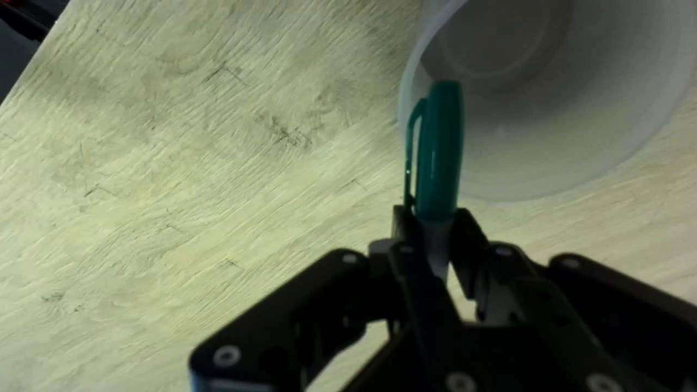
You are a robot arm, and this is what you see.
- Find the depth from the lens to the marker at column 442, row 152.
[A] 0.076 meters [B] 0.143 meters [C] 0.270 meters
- B
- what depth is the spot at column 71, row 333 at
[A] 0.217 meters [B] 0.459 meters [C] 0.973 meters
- B
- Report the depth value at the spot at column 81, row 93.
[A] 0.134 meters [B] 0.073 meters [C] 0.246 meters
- C
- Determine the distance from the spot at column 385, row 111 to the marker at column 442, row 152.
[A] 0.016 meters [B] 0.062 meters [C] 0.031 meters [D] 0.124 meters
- D
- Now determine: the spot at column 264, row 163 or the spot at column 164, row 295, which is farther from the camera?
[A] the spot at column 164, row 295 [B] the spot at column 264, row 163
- A
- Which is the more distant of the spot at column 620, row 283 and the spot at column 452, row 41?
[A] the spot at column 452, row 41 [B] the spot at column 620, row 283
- A
